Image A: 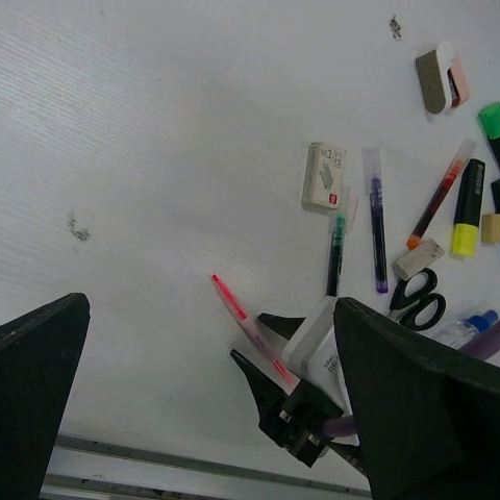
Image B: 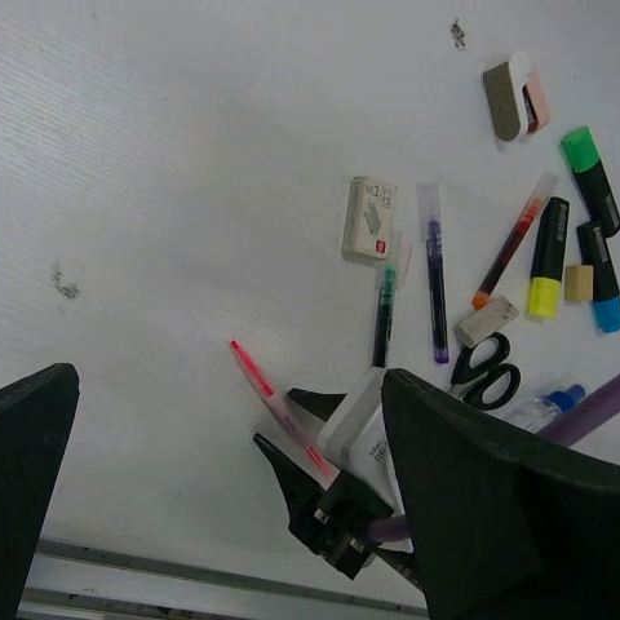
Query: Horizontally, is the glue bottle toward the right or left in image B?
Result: Right
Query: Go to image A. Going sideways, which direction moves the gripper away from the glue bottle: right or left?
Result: Left
